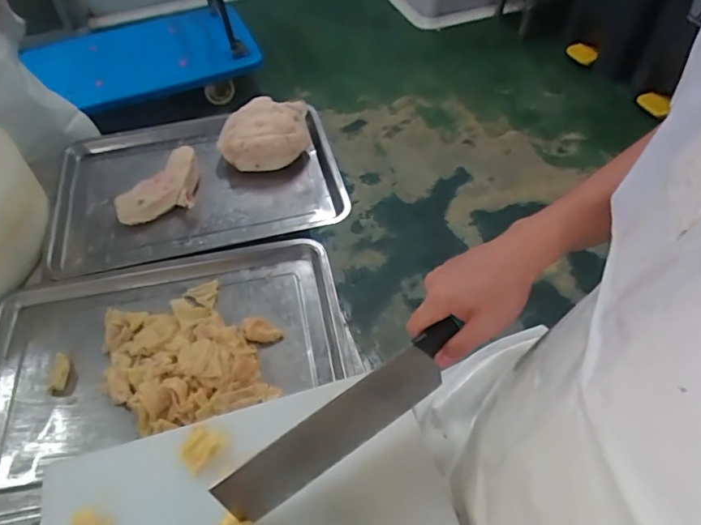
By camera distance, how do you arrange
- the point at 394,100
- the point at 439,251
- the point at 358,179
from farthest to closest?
1. the point at 394,100
2. the point at 358,179
3. the point at 439,251

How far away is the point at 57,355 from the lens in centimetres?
64.9

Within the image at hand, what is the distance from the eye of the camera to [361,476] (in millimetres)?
470

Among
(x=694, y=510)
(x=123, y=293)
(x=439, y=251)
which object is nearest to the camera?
(x=694, y=510)

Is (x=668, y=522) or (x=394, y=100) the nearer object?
(x=668, y=522)

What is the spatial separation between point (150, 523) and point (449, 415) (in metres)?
0.325

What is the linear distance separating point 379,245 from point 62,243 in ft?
3.972

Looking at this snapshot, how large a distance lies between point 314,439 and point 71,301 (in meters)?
0.485

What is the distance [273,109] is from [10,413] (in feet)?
2.013

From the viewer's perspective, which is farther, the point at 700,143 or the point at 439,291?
the point at 439,291

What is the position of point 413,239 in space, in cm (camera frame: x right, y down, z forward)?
(23.1, -8.6, 186.7)

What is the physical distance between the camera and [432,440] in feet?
1.819

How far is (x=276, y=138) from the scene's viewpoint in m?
0.853

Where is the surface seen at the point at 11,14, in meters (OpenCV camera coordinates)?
(-0.620, -0.454, 0.872)

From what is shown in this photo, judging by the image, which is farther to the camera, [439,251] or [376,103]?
[376,103]

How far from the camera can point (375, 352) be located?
1561 millimetres

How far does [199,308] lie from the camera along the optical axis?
0.687 metres

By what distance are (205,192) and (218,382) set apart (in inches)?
14.64

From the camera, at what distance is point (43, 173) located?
1.016m

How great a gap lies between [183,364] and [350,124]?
6.886 feet

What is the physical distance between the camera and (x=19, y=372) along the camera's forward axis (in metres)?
0.640

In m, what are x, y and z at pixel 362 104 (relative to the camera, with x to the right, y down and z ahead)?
(0.059, -0.822, 2.608)

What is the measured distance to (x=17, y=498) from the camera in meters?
0.543
